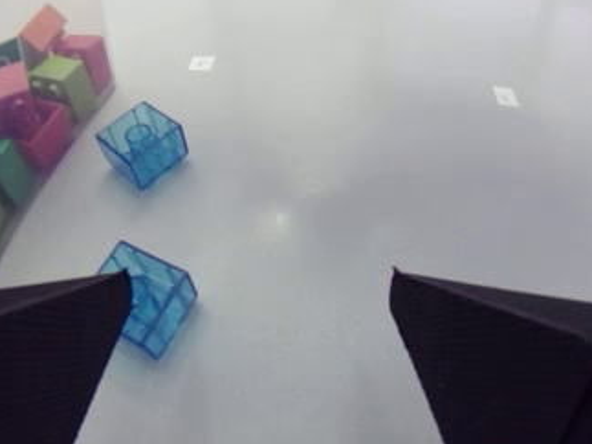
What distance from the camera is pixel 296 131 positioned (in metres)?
0.21

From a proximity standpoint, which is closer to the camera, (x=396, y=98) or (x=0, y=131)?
(x=0, y=131)

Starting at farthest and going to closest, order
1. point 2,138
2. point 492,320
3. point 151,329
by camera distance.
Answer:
point 2,138 → point 151,329 → point 492,320

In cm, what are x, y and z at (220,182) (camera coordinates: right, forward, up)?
(-3.5, 19.2, 1.8)

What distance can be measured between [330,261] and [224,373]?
0.06 meters

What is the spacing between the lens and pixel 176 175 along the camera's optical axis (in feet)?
0.64

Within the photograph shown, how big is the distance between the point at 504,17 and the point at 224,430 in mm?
354

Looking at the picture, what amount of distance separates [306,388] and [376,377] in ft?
0.08

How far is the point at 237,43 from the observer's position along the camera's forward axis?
26.1 cm

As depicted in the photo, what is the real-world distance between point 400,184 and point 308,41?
131mm

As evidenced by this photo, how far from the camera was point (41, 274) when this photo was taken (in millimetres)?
162

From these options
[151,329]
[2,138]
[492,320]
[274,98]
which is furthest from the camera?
[274,98]

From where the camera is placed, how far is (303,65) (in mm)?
244

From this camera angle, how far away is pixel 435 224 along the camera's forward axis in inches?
6.98

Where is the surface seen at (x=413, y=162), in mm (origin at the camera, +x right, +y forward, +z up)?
(58, 198, 28)

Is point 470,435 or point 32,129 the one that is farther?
point 32,129

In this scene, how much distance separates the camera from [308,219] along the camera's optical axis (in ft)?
0.59

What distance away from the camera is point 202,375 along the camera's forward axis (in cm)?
14.1

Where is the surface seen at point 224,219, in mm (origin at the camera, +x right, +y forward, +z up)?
(-31, 180, 1)

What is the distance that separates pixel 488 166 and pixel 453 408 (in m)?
0.15

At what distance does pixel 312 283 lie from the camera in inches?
6.41

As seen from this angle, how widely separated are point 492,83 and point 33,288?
26.5cm

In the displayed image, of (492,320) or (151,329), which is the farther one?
(151,329)
